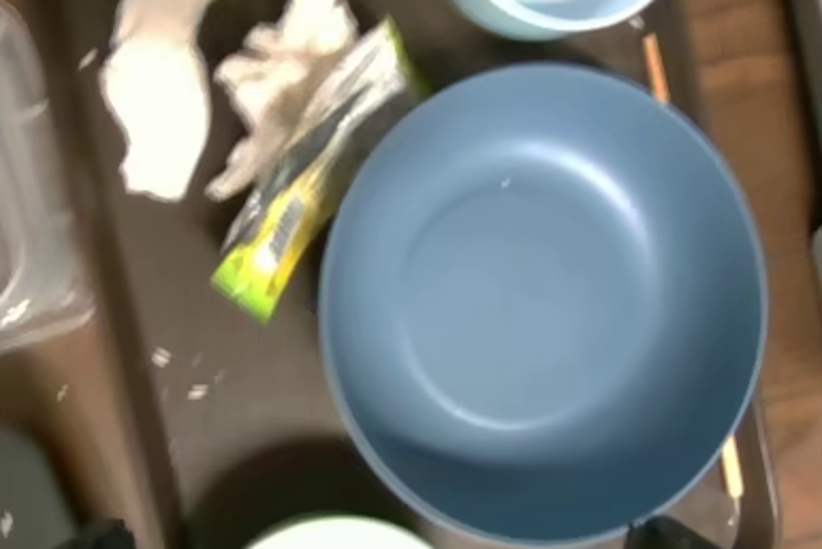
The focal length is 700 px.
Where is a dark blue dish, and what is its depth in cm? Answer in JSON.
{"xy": [547, 278], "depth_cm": 33.6}
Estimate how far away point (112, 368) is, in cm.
29.8
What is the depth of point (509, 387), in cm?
33.5
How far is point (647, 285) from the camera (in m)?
0.345
